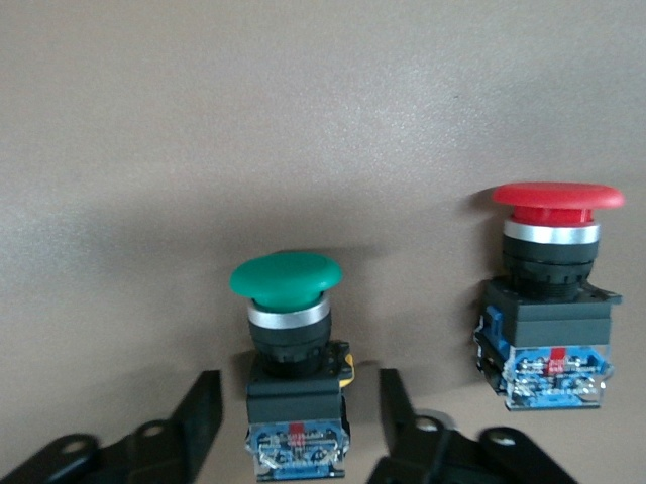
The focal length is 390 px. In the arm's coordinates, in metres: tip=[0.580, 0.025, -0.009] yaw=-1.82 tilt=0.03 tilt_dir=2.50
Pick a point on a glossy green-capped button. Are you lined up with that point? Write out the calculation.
Glossy green-capped button: pixel (291, 353)
Where the gripper would land: (299, 385)
Error right in the image: about 0.000 m
Error up in the image: about 0.027 m
Image right, in the arm's axes = (cos(yaw), sin(yaw)) = (cos(-1.82), sin(-1.82)) = (-0.247, -0.969)
Image up, in the arm's axes = (-sin(yaw), cos(yaw)) = (0.969, -0.247)
Move = error right * image right + error up * image up = 0.000 * (-0.247, -0.969) + 0.027 * (0.969, -0.247) = (0.026, -0.007) m
Goal = tip + move = (0.580, 0.025) + (0.026, -0.007) = (0.606, 0.018) m
Length of the move = sqrt(0.026^2 + (-0.007)^2) = 0.027 m
Lined up (within 0.02 m)? 0.027 >= 0.02, so no
